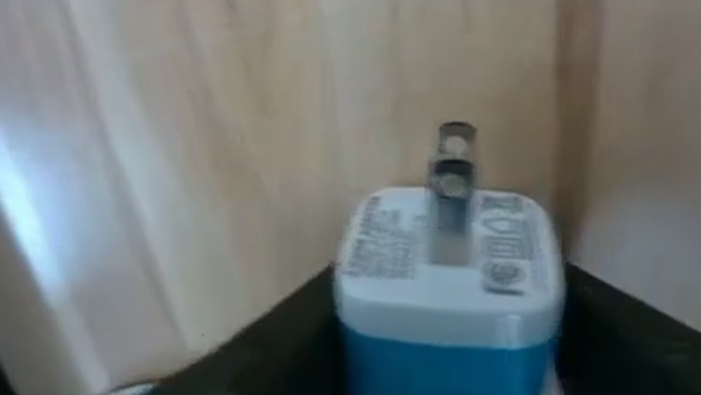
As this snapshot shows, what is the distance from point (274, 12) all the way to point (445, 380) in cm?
6.1

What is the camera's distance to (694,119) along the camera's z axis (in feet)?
0.267

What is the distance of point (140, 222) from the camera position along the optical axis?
11.4cm

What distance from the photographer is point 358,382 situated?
0.082 m

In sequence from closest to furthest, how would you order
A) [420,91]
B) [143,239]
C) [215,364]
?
1. [215,364]
2. [420,91]
3. [143,239]

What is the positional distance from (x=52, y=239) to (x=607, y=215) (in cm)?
11.0

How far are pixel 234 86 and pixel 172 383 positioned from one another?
5.0 cm

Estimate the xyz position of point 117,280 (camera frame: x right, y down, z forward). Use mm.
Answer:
(-49, 18, 123)

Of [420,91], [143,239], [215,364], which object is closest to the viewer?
[215,364]

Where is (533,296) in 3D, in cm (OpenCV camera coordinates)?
(2.5, 1.3, 7.4)

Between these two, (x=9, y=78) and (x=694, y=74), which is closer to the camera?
(x=694, y=74)

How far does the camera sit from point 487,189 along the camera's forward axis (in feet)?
0.311

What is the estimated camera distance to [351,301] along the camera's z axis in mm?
77

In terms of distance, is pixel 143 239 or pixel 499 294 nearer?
pixel 499 294

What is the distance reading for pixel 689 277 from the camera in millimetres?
96

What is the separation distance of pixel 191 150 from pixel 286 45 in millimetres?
28

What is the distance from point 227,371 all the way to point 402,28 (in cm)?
5.4

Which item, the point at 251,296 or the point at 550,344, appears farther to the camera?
the point at 251,296

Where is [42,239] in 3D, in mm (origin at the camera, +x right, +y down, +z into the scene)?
(-64, 9, 122)

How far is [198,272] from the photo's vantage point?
0.118 m

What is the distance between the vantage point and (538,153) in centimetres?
8.9

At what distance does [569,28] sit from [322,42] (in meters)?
0.038

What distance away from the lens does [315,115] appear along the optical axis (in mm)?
94
